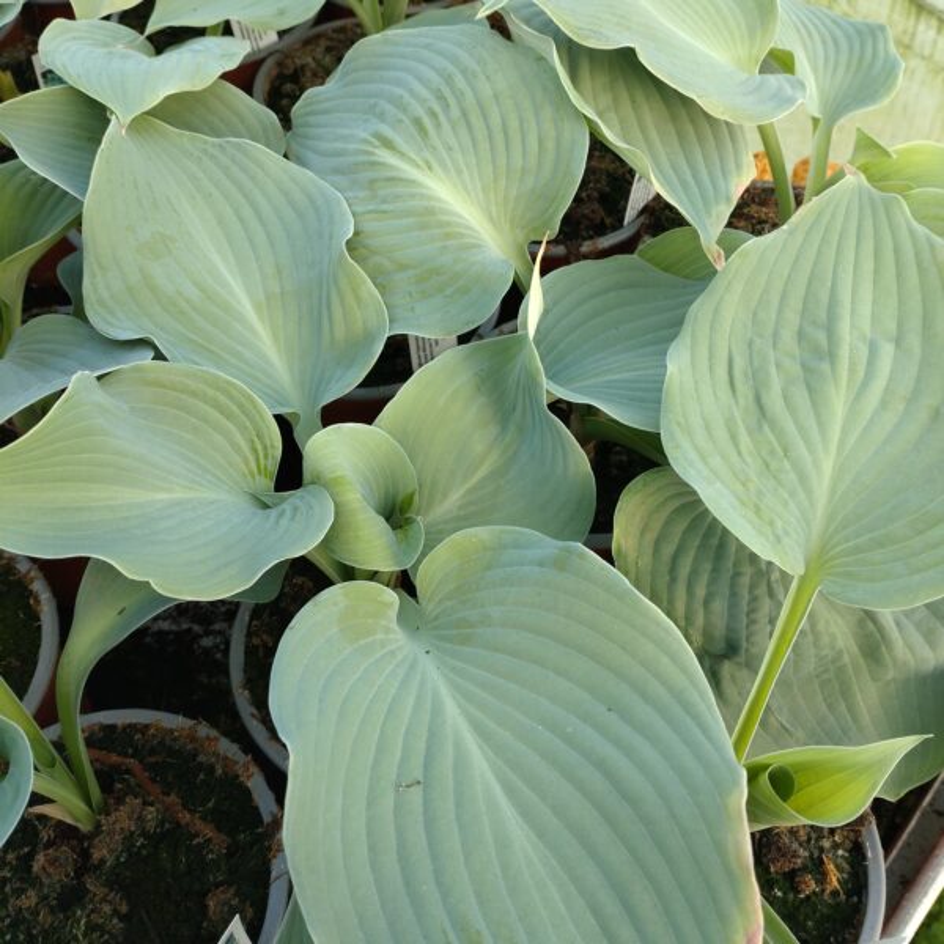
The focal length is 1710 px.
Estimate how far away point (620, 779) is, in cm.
69.5
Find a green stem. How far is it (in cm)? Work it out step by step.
Location: (774, 660)
Edges: (737, 757), (809, 571)
Span in pixels = sqrt((809 - 737)^2 + (757 - 571)^2) = 199 px
Real span ≈ 8.8 cm
Distance = focal length * real span / span in pixels = 1710 * 8.8 / 199 = 75.6 cm
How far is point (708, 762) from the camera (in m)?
0.692
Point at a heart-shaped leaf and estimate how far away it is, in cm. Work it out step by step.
Location: (228, 265)
Edges: (99, 161), (364, 372)
Span in pixels = sqrt((364 - 99)^2 + (372 - 161)^2) = 339 px
Real span ≈ 17.3 cm
Distance = focal length * real span / span in pixels = 1710 * 17.3 / 339 = 87.3 cm
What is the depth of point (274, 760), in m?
0.874
